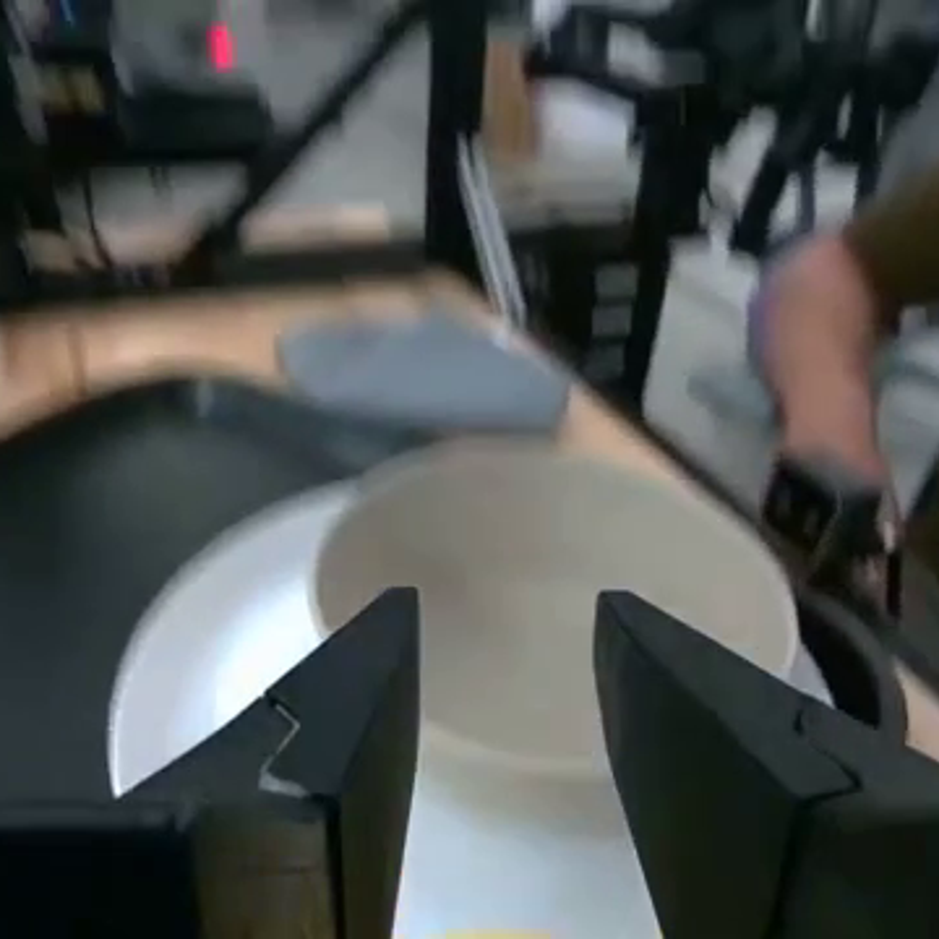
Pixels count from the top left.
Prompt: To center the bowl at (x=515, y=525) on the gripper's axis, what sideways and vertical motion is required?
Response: It's 2.6 centimeters to the right and 9.5 centimeters down.

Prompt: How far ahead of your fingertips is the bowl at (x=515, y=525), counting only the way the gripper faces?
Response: Around 25.5 centimeters forward.

